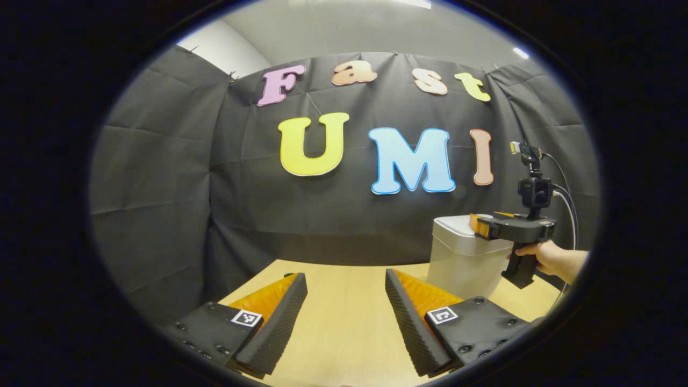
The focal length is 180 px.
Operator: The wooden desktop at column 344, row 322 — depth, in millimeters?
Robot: 372mm
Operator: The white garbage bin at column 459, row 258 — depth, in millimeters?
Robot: 302mm
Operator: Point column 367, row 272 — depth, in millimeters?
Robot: 710mm
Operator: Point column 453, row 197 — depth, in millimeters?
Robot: 678mm
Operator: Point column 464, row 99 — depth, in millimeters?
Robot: 632mm
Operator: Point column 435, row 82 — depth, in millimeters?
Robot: 644mm
